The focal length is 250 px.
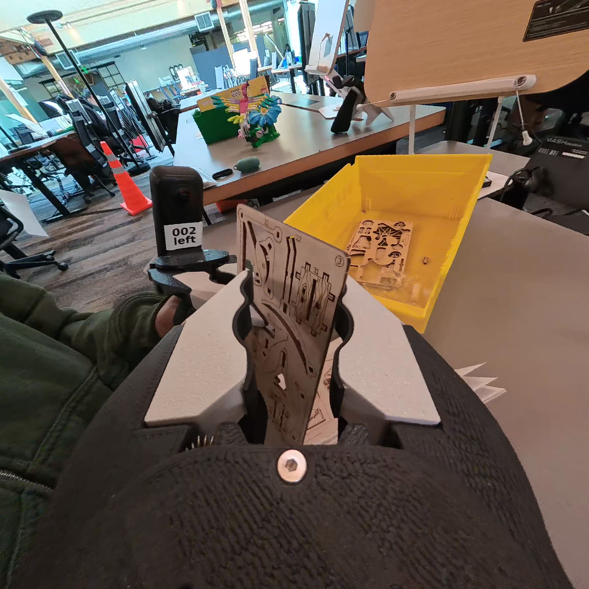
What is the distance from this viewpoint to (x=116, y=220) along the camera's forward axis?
9.518 ft

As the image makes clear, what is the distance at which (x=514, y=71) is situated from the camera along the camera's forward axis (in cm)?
36.9

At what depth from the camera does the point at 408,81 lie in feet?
1.483

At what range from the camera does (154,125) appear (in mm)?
1399

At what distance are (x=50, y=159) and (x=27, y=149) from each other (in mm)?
1774

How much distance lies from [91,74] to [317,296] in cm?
727.1

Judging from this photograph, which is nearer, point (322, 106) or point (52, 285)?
point (322, 106)

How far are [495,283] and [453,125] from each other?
58.0cm

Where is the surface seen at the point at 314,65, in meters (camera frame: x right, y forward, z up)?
(0.065, 0.815, 0.755)

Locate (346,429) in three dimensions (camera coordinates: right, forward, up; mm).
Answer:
(13, 61, -33)

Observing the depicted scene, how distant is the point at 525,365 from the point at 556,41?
44.2cm

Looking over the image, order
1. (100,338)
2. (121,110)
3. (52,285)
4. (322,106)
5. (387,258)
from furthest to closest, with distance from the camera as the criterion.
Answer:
(121,110) > (52,285) > (322,106) > (387,258) > (100,338)

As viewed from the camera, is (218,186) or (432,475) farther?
(218,186)

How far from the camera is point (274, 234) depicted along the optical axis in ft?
0.439

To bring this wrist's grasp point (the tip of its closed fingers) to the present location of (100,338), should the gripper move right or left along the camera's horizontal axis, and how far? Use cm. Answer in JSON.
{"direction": "left", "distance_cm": 21.0}

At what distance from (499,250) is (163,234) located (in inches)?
17.55

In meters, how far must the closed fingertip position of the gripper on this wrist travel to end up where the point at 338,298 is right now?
0.050

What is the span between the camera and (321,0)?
0.810 m

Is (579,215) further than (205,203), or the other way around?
(205,203)

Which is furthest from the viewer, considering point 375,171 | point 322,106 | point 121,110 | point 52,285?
point 121,110

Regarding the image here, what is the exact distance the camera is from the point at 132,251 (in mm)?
2221

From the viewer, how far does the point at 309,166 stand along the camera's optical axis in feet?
2.034

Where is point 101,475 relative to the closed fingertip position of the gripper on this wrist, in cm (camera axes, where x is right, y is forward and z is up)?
(-4.1, -10.1, -5.2)

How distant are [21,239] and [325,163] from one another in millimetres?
4388

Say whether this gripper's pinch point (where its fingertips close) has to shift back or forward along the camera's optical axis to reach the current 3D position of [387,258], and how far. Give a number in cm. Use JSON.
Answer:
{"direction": "forward", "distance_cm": 23.2}

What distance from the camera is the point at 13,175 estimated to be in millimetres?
4200
